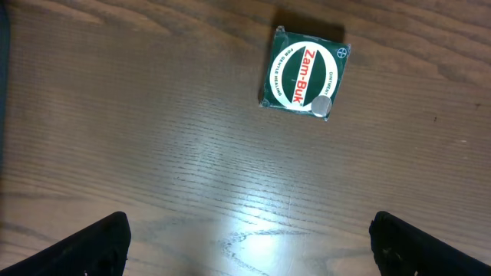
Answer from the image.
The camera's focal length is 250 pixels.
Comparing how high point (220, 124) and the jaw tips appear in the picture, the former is higher.
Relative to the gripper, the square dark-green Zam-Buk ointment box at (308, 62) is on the right.
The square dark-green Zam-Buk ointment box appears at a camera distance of 0.20 metres.
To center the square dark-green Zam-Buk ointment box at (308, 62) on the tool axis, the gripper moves 0.05 metres to the right and 0.04 metres up.
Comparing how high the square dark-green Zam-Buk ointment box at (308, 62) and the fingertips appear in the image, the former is higher.
